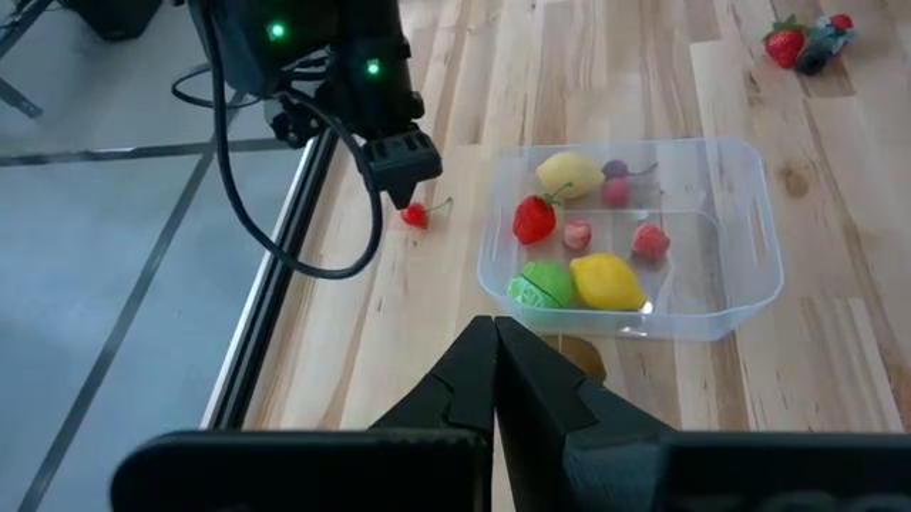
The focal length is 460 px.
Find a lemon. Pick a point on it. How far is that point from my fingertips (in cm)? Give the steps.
Where the fingertips would meet: at (502, 341), depth ~ 11.0 cm
Lemon: at (608, 279), depth ~ 35.6 cm
Ahead = object depth - fingertip depth = 35.6 - 11.0 = 24.6 cm
Right of the fingertips ~ 10.5 cm
Down from the fingertips ~ -0.5 cm
Straight-line distance = sqrt(ahead**2 + right**2 + down**2) = sqrt(24.6**2 + 10.5**2 + (-0.5)**2) = 26.8 cm
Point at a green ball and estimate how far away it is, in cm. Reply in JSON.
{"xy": [541, 286], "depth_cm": 36.8}
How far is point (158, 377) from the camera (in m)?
1.459
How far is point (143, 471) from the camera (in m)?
0.034
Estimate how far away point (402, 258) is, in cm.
45.1
